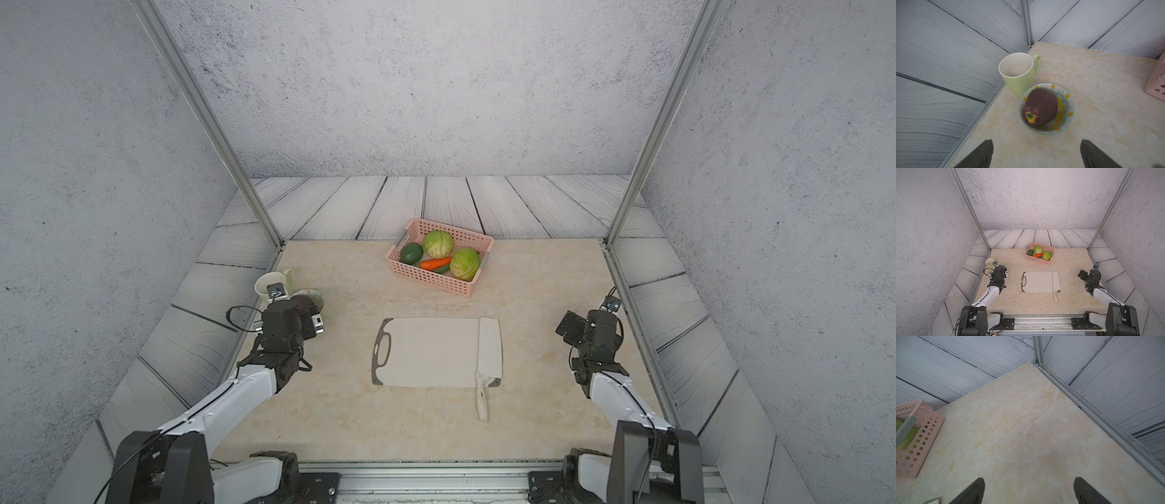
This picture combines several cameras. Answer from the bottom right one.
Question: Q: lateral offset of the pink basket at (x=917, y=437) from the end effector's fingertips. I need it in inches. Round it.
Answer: For the pink basket at (x=917, y=437): 12in left.

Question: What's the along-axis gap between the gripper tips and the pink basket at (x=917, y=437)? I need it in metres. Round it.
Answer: About 0.15m.

